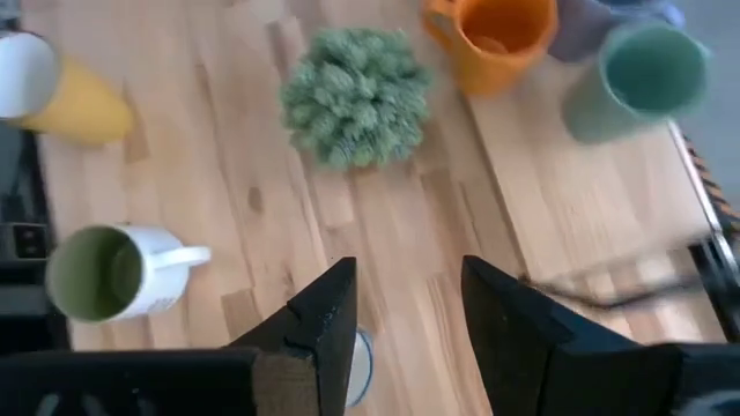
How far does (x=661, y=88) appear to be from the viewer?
1.115 ft

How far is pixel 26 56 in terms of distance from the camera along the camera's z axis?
364mm

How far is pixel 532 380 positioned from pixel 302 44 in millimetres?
495

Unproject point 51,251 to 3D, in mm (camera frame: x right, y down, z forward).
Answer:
(-387, 51, 441)

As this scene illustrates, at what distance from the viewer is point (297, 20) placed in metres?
0.485

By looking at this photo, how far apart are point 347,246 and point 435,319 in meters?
0.131

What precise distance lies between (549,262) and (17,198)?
0.612 m

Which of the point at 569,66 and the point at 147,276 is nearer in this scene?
the point at 147,276

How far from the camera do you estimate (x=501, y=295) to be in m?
0.079

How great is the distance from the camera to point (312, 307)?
0.072 metres

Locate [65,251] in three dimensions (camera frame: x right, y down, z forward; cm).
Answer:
(-30.7, 4.2, 36.6)

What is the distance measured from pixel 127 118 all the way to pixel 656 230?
0.624 meters

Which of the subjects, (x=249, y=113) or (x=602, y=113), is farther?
(x=249, y=113)

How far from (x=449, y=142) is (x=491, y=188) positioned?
0.076 metres

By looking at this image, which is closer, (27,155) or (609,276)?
(609,276)

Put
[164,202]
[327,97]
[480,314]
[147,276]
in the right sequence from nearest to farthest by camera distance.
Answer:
1. [480,314]
2. [327,97]
3. [147,276]
4. [164,202]

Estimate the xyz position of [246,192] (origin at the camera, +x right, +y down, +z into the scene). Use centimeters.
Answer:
(-15.7, -2.0, 45.5)

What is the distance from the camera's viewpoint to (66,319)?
1.445ft

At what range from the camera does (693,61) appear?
31.0 centimetres

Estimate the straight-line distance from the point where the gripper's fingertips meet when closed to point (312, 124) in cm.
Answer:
26.1

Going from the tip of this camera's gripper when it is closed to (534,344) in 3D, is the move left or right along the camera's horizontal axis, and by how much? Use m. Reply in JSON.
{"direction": "right", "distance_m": 0.017}

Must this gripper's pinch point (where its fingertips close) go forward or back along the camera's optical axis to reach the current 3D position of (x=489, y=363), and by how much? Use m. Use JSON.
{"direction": "back", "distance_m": 0.024}

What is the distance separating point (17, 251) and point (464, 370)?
1.671 feet

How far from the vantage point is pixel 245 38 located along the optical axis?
484 mm

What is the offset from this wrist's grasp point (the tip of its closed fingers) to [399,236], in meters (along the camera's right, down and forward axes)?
(0.017, 0.014, 0.333)

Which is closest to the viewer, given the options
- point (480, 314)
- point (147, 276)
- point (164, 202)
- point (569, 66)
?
point (480, 314)

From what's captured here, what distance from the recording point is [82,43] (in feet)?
1.608
